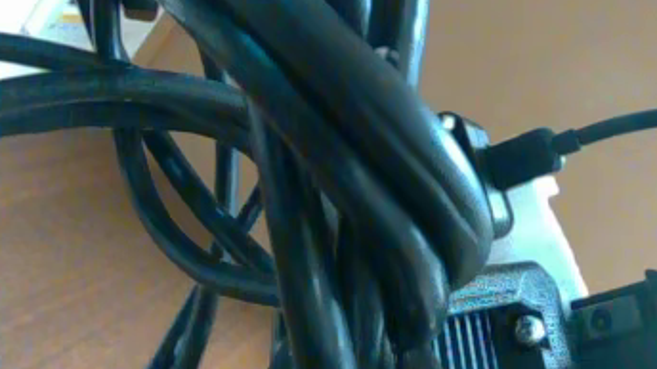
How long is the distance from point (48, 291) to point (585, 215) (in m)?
0.64

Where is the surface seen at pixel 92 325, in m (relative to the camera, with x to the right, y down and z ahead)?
(-0.253, 0.151, 0.700)

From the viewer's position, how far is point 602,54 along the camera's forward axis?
29.16 inches

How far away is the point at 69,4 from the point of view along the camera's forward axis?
2.505 feet

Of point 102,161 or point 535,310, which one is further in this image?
point 102,161

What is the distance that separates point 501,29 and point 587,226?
276 mm

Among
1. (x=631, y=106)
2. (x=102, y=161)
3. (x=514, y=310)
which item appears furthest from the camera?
(x=102, y=161)

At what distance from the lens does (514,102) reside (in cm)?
78.8

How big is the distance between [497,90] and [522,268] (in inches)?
26.91

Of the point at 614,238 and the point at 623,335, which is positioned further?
the point at 614,238

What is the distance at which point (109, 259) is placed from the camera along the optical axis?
78.8 centimetres

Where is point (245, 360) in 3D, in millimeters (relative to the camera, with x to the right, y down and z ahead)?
(-103, 220, 811)

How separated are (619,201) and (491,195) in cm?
64.7

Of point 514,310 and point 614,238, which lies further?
point 614,238

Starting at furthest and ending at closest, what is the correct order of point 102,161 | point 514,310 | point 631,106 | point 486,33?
point 102,161
point 486,33
point 631,106
point 514,310

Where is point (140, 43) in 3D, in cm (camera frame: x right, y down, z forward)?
(-29.6, -22.5, 98.6)

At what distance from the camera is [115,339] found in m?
0.71

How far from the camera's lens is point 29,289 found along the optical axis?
2.232ft

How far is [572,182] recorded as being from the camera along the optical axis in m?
0.78

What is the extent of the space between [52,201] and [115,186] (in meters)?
0.11

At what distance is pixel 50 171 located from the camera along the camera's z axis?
835mm

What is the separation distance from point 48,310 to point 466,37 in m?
0.59

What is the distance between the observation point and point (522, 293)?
14.8 centimetres
